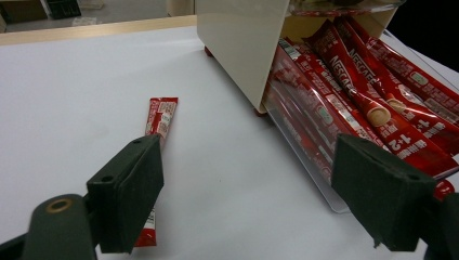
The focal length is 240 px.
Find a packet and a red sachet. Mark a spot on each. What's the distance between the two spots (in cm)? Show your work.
Packet: at (410, 145), depth ≈ 15.8 cm
Red sachet: at (438, 130), depth ≈ 16.7 cm
Offset across the image ≈ 3.0 cm
Depth offset = 16.7 − 15.8 = 0.9 cm
Distance = √(offset across the image² + depth offset²) = √(3.0² + 0.9²) = 3.1 cm
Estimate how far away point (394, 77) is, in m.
0.195
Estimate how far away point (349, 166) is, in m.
0.088
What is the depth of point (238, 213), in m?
0.165
